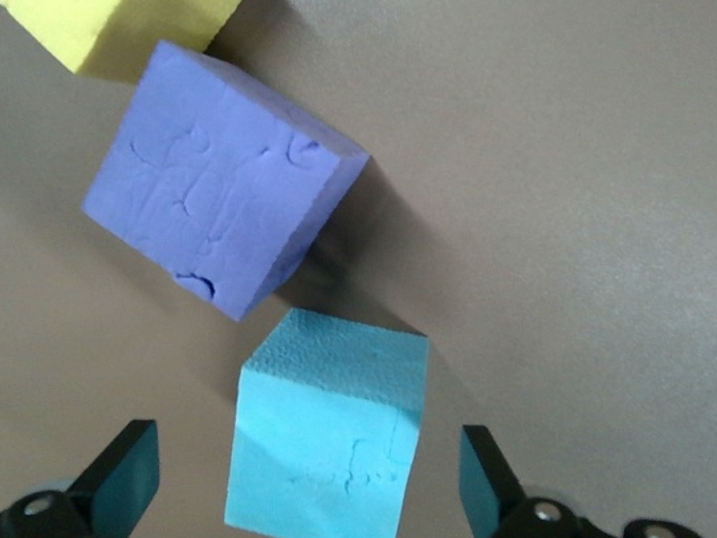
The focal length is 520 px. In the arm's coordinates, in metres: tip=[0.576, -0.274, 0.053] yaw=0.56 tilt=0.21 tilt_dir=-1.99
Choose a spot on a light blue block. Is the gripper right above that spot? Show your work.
Light blue block: pixel (328, 452)
Where the gripper would land: (310, 448)
Offset right in the picture: about 0.007 m
Offset up in the picture: about -0.001 m
Picture right, in the arm's axes = (cos(yaw), sin(yaw)) = (cos(0.56), sin(0.56)) = (0.847, 0.531)
Picture up, in the arm's axes = (-sin(yaw), cos(yaw)) = (-0.531, 0.847)
Move = offset right * picture right + offset up * picture up = 0.007 * (0.847, 0.531) + (-0.001) * (-0.531, 0.847) = (0.006, 0.003) m
Goal = tip + move = (0.576, -0.274) + (0.006, 0.003) = (0.582, -0.271) m
Length of the move = sqrt(0.006^2 + 0.003^2) = 0.007 m
Lined up (within 0.02 m)? 0.007 < 0.02, so yes
